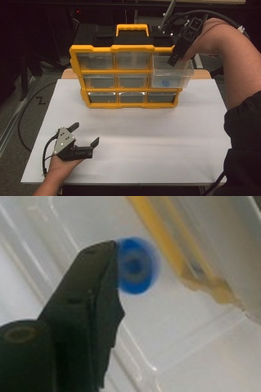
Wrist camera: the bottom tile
Report the depth value at point (34, 357). Give it in centimetres.
Answer: approx. 6.9 cm
From this vantage point, how far off is point (65, 327) in centimetres?
Answer: approx. 7.9 cm
What's the spatial distance between point (111, 236) and point (19, 358) in centimetres?
Answer: approx. 34.8 cm
Guess how far point (64, 236) is from the lens. Give it in centimetres.
Answer: approx. 40.1 cm
Depth estimate for point (111, 236), please. Give it in centimetres.
Answer: approx. 40.8 cm
Depth to point (19, 358), please. Give it in centimetres.
Answer: approx. 6.9 cm
